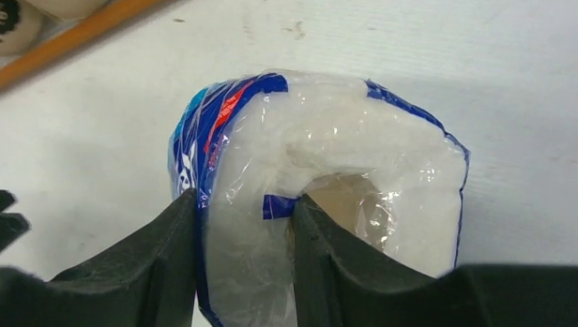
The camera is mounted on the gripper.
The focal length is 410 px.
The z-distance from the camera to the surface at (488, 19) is 11.0 in.
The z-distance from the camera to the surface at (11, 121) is 17.8 in.
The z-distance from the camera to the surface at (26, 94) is 17.7 in.
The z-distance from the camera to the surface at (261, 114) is 5.4 in.
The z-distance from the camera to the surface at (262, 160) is 5.5 in.
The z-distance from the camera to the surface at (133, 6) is 14.6 in.
